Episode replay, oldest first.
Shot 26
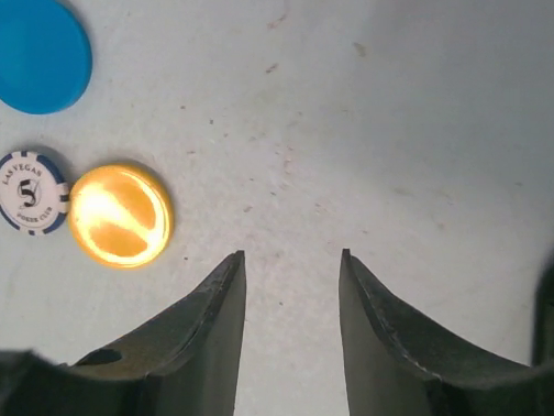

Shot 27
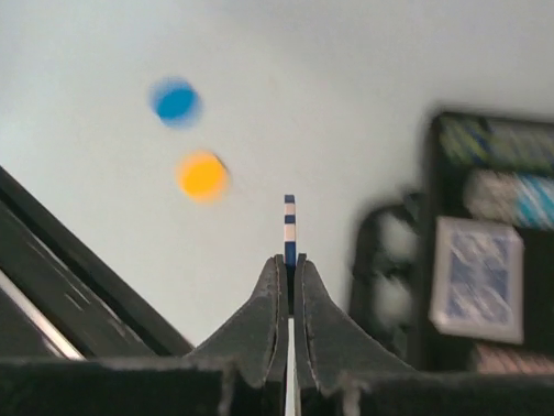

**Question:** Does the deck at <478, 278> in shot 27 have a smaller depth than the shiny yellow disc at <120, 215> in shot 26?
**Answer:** No.

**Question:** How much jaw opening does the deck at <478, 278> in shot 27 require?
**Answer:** Approx. 7.3 centimetres.

